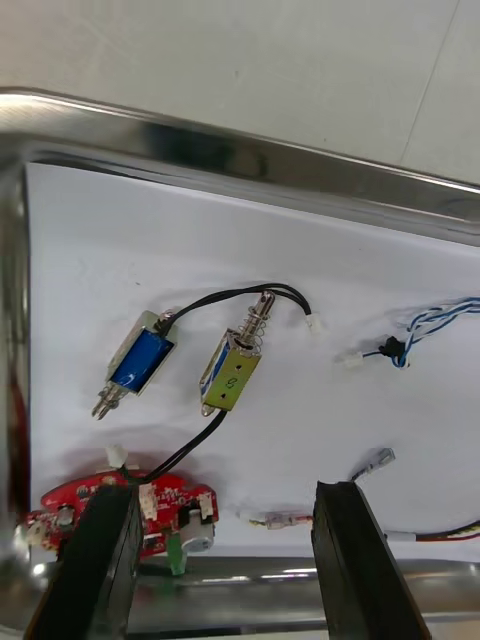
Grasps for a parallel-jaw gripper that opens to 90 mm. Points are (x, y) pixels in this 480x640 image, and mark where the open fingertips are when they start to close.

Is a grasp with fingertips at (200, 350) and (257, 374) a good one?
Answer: Yes

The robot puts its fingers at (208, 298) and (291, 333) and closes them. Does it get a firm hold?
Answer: No

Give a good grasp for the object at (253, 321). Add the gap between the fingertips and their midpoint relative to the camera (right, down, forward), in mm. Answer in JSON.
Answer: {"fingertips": [[191, 345], [268, 371]], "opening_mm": 37, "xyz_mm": [0, 21, 169]}

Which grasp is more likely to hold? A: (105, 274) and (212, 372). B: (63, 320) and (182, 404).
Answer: B

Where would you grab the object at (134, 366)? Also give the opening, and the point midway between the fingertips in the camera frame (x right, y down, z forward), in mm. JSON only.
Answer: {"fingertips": [[105, 315], [182, 373]], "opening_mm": 41, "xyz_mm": [-34, 14, 160]}

